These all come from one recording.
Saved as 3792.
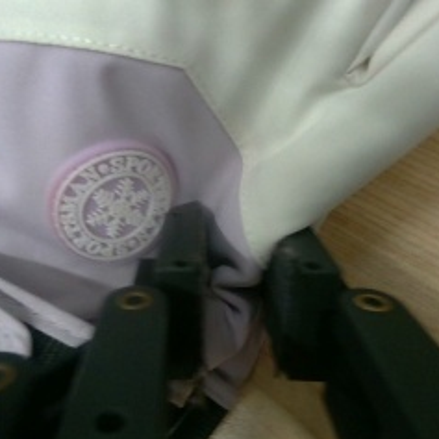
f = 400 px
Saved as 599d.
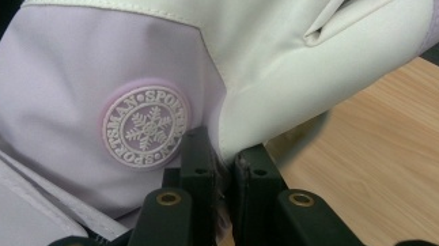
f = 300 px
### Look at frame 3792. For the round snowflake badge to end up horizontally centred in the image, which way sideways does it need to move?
right

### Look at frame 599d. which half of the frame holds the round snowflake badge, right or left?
left

